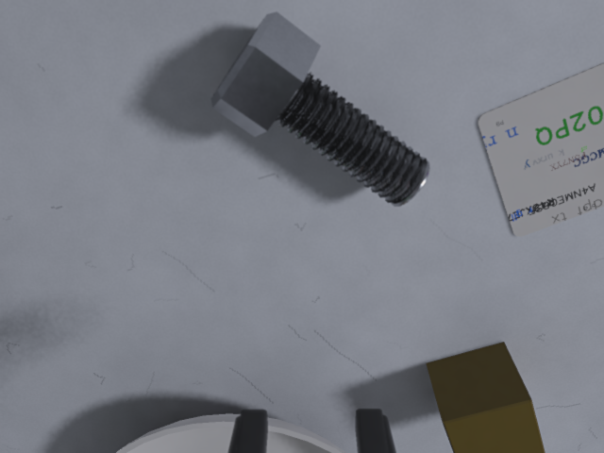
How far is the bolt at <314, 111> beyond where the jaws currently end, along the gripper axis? 7.2 cm
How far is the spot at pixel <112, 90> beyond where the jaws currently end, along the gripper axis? 9.5 cm
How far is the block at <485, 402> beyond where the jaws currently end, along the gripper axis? 6.2 cm
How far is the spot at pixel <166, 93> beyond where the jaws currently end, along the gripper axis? 9.5 cm
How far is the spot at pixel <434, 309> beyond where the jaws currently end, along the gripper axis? 9.3 cm
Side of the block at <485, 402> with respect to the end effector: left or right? right
